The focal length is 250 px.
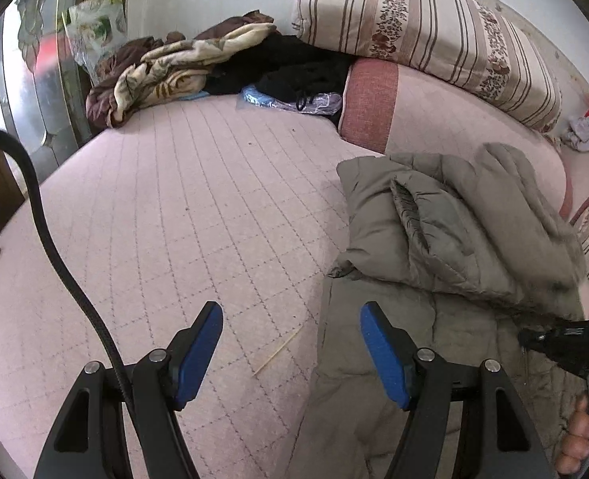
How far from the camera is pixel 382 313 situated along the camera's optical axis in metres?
0.099

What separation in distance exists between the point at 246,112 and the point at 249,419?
0.492m

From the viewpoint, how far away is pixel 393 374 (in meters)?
0.070

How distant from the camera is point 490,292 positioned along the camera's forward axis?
0.562ft

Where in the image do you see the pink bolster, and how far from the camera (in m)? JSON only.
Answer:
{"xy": [434, 117], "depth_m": 0.399}

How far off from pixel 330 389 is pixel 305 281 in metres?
0.109

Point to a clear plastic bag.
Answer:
[321, 103]

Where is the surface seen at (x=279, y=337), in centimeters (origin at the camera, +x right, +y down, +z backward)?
(-1.1, 7.7, -18.1)

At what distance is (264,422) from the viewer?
0.134 meters

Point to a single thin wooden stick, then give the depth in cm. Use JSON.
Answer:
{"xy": [277, 351], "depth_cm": 17.3}

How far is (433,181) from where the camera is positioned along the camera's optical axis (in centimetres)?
21.3

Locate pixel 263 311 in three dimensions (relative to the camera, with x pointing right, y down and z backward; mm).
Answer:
(-25, 59, -194)

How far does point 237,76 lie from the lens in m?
0.496

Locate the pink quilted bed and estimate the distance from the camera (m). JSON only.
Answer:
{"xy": [182, 221], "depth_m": 0.246}

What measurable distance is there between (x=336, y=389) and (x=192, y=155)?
350 millimetres

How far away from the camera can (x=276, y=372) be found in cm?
16.2

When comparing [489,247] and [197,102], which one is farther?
[197,102]

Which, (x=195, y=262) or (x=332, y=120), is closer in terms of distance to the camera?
(x=195, y=262)

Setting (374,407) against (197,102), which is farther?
(197,102)

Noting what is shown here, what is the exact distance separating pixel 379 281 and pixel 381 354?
0.115 m

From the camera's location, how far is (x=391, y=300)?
17.8 centimetres
